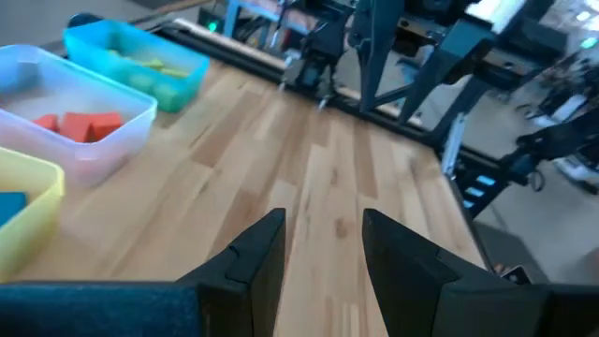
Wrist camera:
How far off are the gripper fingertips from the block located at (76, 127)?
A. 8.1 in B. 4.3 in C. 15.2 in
C.

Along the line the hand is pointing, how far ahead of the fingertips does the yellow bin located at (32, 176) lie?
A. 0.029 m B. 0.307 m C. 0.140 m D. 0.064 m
C.

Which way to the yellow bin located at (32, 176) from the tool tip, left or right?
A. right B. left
B.

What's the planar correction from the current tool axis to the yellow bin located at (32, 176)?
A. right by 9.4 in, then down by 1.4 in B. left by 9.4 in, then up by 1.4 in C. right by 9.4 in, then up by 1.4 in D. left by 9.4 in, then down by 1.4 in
D.

